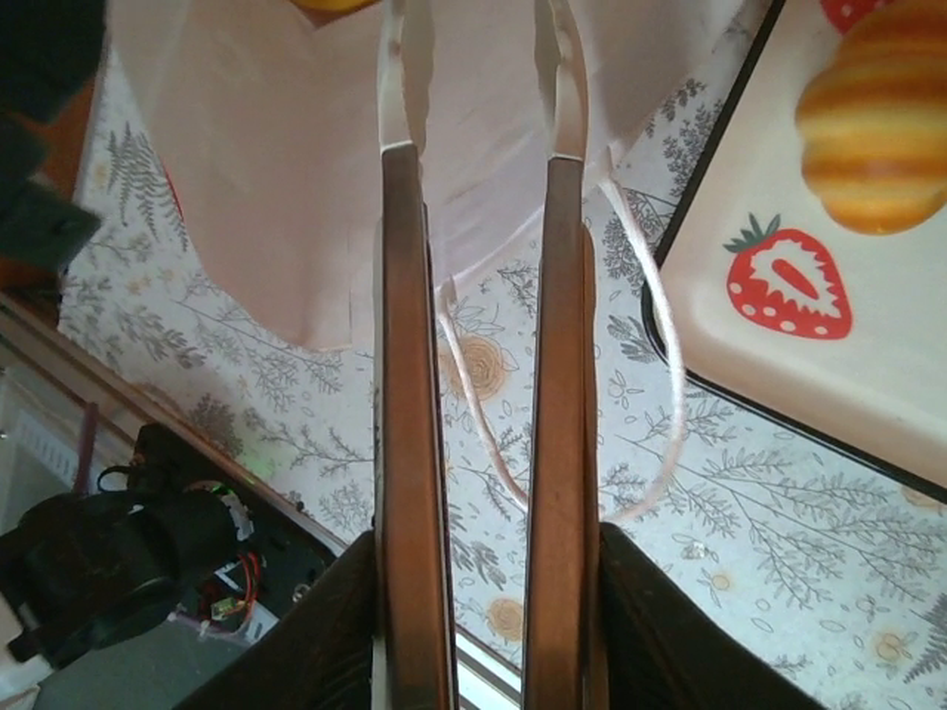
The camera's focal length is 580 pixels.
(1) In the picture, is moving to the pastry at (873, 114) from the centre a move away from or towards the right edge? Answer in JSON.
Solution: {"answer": "towards"}
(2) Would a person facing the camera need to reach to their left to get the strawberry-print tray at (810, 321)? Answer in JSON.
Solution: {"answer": "yes"}
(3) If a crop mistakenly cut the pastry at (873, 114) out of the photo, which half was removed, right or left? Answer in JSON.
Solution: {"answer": "right"}
